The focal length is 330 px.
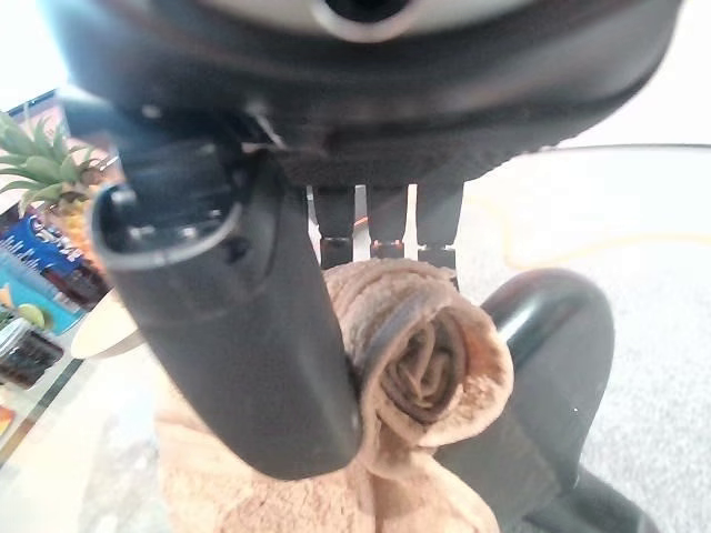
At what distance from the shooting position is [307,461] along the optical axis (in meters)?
0.074

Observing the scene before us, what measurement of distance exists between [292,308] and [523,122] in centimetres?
5.1

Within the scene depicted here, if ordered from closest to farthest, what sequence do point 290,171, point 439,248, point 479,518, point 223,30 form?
point 223,30
point 290,171
point 479,518
point 439,248

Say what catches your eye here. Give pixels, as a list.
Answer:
- rolled cloth [417, 365]

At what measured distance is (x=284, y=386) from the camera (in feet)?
0.221

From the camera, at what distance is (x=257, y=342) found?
0.202 ft

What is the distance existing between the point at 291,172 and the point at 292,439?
55 millimetres

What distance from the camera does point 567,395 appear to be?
13.8cm

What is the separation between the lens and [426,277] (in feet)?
0.264

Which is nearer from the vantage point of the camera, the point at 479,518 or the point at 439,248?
the point at 479,518

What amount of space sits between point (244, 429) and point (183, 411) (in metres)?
0.037

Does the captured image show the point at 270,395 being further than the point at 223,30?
Yes

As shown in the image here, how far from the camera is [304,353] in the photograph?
0.067 meters

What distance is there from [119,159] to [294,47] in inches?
1.26

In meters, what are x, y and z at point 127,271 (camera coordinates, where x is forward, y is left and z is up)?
(0.052, 0.035, 0.000)

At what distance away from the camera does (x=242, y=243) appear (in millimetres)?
54

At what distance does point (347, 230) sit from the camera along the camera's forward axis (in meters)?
0.133

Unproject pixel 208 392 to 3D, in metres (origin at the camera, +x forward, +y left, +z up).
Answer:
(0.066, 0.029, -0.023)
